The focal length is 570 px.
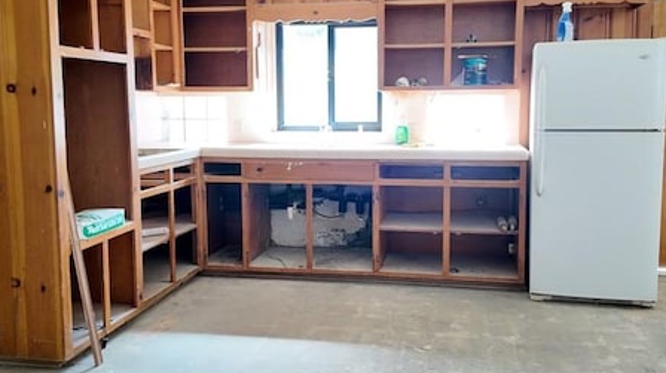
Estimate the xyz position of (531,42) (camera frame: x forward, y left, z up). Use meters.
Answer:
(3.95, -1.40, 1.02)

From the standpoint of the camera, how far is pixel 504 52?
13.2 ft

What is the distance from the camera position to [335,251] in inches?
174

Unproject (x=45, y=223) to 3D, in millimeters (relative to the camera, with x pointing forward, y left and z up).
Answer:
(2547, 1252, -160)

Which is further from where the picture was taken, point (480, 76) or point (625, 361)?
point (480, 76)

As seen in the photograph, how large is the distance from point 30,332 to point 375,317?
1.71 m

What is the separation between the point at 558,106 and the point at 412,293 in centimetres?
145

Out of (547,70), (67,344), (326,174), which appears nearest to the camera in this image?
(67,344)

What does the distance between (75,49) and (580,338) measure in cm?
282

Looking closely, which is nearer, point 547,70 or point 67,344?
point 67,344

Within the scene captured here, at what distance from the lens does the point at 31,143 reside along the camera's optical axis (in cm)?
252

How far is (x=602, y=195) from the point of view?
3276 millimetres

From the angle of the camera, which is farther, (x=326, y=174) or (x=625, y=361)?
(x=326, y=174)

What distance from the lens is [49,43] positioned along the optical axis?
2.44m

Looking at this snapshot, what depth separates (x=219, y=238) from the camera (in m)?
4.57

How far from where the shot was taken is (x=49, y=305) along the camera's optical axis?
259 centimetres

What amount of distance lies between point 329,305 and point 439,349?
0.85 meters

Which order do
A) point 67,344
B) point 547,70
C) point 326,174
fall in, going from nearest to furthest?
point 67,344, point 547,70, point 326,174

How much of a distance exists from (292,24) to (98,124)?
1.92 m

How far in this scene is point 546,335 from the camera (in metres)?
2.98

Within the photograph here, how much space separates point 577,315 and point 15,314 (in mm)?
2884

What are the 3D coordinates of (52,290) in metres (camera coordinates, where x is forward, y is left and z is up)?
(2.57, 1.23, -0.45)

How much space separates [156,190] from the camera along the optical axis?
134 inches
